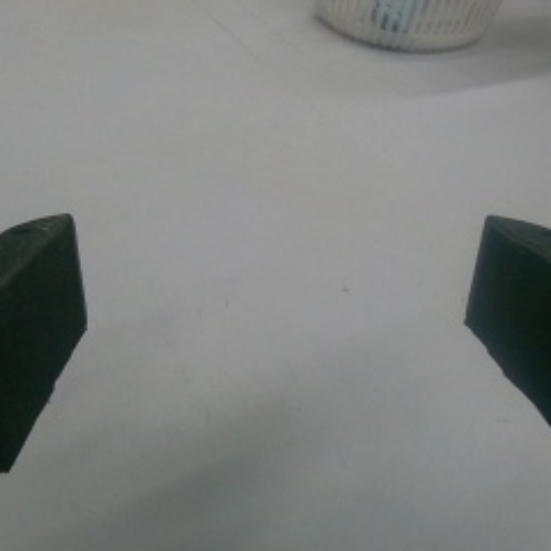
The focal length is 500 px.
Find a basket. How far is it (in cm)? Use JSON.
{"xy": [414, 26], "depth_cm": 30.1}
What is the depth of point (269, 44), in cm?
30.3
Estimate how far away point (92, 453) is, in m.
0.123
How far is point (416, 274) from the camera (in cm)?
18.1
